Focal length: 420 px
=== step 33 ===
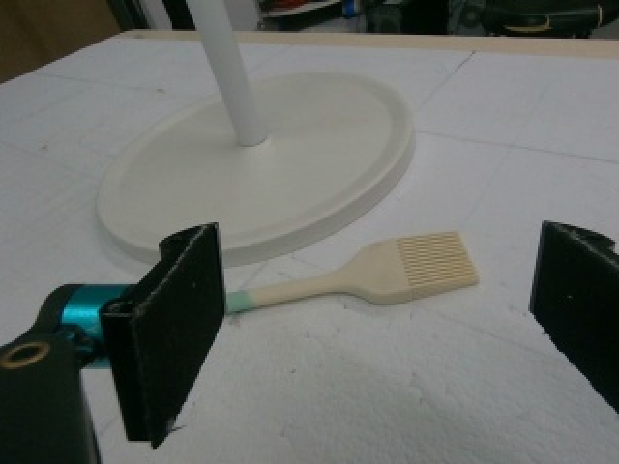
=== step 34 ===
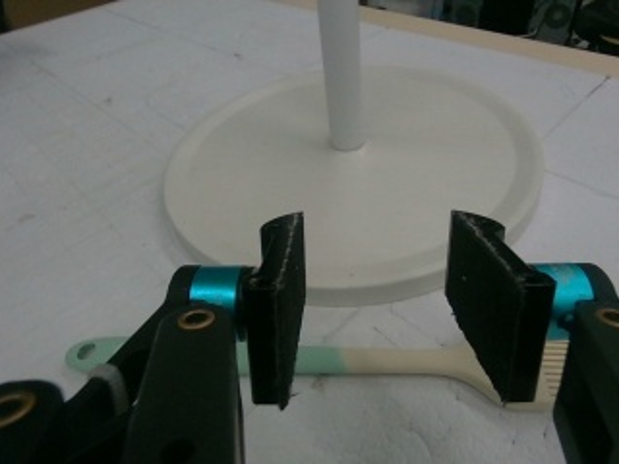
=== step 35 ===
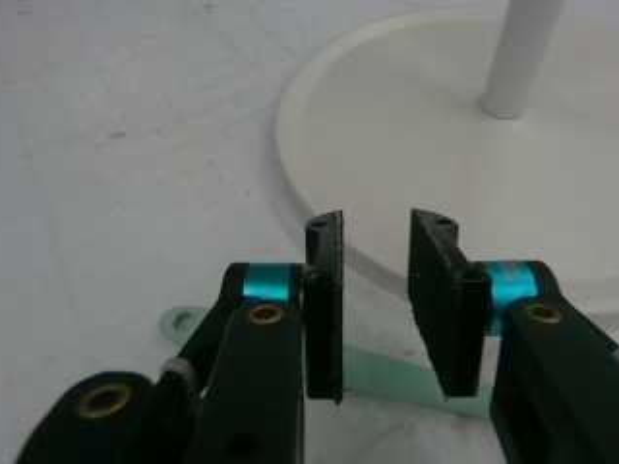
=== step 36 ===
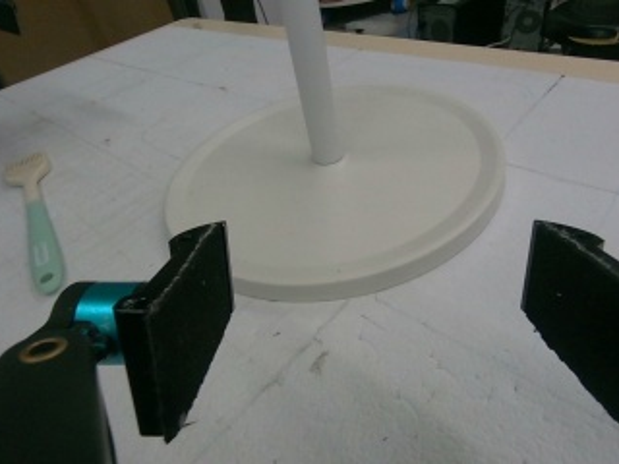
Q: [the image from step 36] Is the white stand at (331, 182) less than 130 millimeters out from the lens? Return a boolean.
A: false
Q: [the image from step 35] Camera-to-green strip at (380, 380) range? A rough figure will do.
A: 126 millimeters
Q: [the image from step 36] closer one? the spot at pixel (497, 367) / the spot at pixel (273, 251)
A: the spot at pixel (497, 367)
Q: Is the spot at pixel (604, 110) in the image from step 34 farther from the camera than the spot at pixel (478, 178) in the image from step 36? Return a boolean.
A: true
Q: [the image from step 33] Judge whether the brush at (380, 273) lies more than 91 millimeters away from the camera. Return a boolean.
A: true
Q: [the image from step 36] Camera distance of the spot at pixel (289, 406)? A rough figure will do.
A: 158 millimeters
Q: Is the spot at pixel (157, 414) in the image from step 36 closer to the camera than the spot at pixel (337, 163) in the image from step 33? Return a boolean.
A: true
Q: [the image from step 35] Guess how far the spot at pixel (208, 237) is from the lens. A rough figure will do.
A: 168 millimeters
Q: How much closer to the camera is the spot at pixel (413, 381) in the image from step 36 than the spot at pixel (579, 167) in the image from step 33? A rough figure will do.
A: 50 millimeters
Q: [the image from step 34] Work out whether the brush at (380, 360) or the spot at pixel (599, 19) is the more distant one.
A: the spot at pixel (599, 19)
